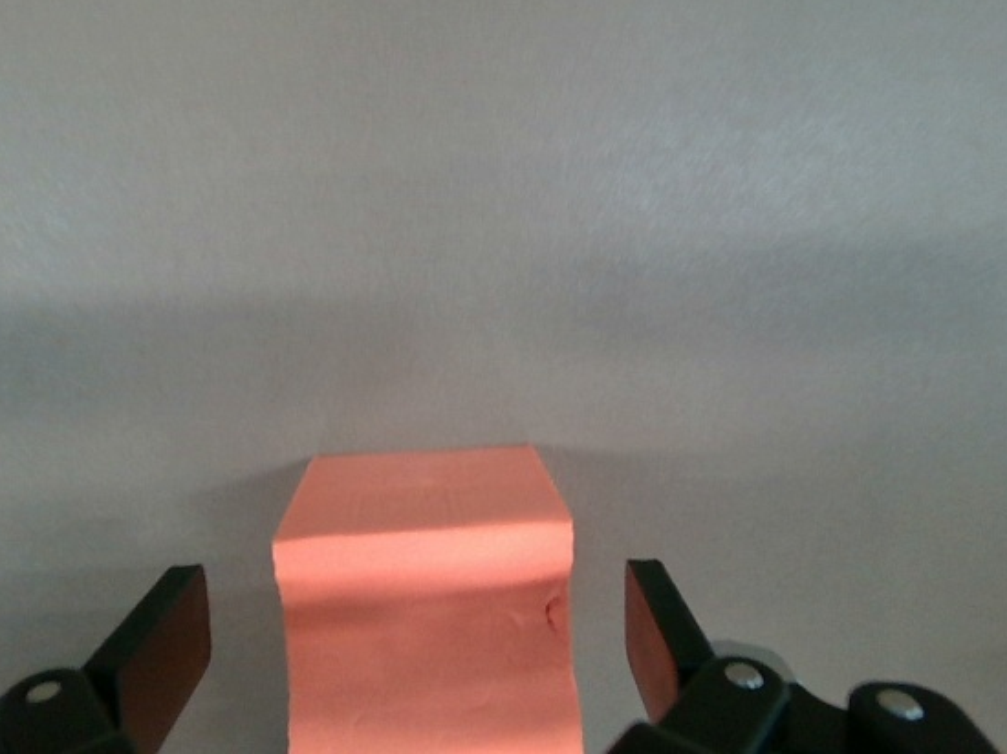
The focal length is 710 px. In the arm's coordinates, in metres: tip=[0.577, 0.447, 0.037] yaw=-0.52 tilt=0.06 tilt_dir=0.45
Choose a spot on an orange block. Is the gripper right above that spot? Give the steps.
Orange block: at (423, 599)
Going straight down, the gripper lands at: (416, 575)
Offset right in the image ≈ 0.001 m
Offset up in the image ≈ 0.004 m
Image right, in the arm's axes = (cos(yaw), sin(yaw)) = (cos(-0.52), sin(-0.52)) = (0.868, -0.497)
Image up, in the arm's axes = (-sin(yaw), cos(yaw)) = (0.497, 0.868)
Move = offset right * image right + offset up * image up = 0.001 * (0.868, -0.497) + 0.004 * (0.497, 0.868) = (0.003, 0.003) m
Goal = tip + move = (0.577, 0.447) + (0.003, 0.003) = (0.580, 0.450) m
Length of the move = sqrt(0.003^2 + 0.003^2) = 0.004 m
Lined up (within 0.02 m)? 0.004 < 0.02, so yes
